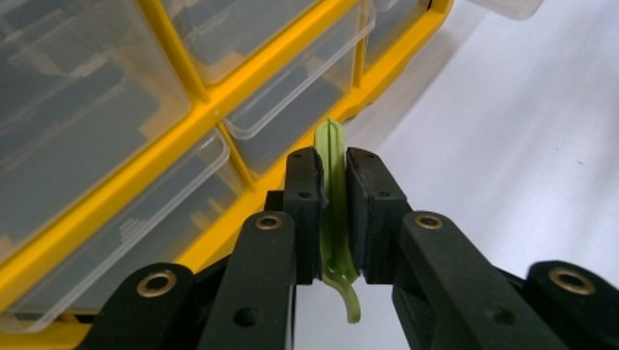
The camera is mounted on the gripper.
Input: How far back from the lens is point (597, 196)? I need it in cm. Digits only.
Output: 23.3
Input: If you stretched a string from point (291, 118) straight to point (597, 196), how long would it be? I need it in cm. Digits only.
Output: 23.3
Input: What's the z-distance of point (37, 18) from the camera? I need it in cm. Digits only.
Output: 8.2
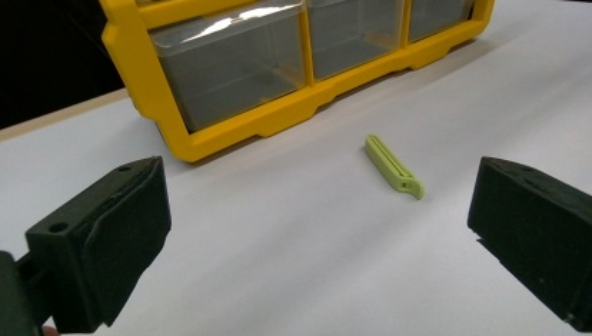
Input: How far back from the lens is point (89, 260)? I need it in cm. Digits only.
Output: 6.1
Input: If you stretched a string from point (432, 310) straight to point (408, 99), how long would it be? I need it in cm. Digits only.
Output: 20.7
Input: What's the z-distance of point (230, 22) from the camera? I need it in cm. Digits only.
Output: 21.1
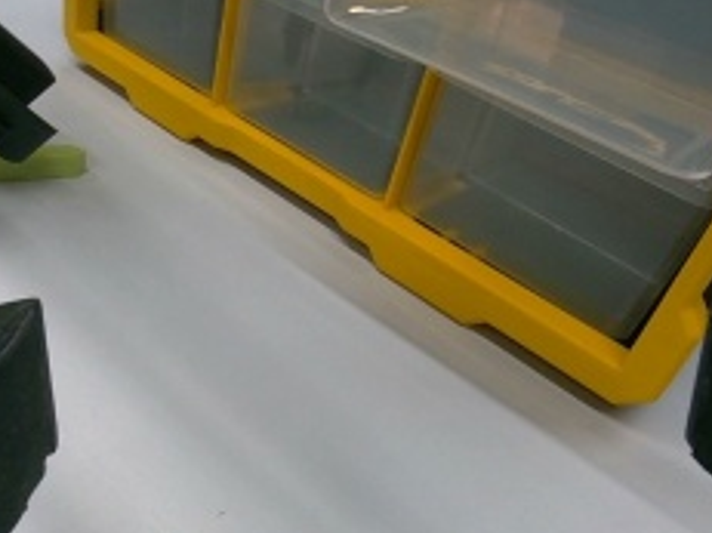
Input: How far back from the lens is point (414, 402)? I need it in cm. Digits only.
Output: 24.7
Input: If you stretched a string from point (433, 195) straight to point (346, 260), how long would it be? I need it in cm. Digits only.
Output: 5.0
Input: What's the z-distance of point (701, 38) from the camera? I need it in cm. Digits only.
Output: 18.1
